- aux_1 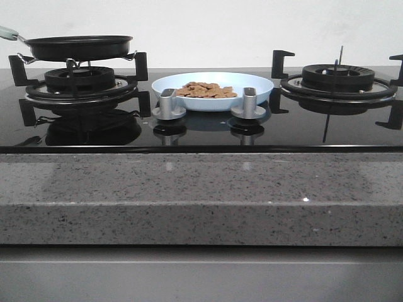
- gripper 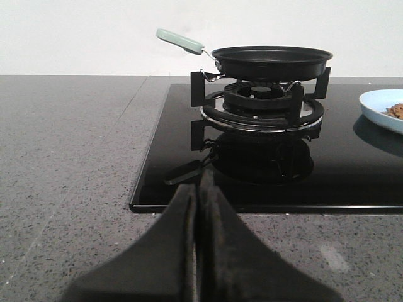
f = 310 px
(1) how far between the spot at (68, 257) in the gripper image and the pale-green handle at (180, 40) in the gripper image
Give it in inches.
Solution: Around 11.2 in.
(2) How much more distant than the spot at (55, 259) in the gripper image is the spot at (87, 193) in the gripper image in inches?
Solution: Around 2.8 in.
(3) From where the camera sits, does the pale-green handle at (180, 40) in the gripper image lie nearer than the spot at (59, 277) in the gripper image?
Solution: No.
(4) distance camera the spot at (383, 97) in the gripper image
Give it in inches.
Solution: Around 19.1 in.
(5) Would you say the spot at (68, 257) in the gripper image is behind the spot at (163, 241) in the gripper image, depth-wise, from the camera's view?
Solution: Yes.
